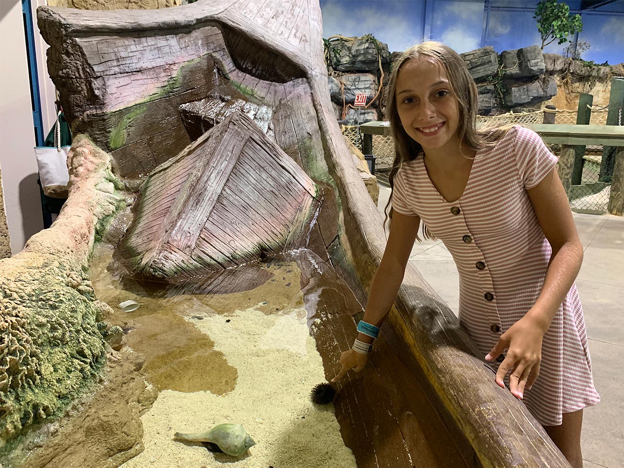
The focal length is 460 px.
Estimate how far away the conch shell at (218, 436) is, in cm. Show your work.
Edge pixels: (176, 432), (244, 454)
True size ≈ 20.5 cm
Apparent size = √((244 - 176)² + (454 - 432)²) = 71 px
Distance from the camera = focal length · true size / apparent size = 460 · 20.5 / 71 = 132.8 cm
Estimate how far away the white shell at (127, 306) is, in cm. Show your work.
Edge pixels: (120, 309), (137, 302)
True size ≈ 8.7 cm
Apparent size = √((137 - 120)² + (309 - 302)²) = 18 px
Distance from the camera = focal length · true size / apparent size = 460 · 8.7 / 18 = 222.3 cm
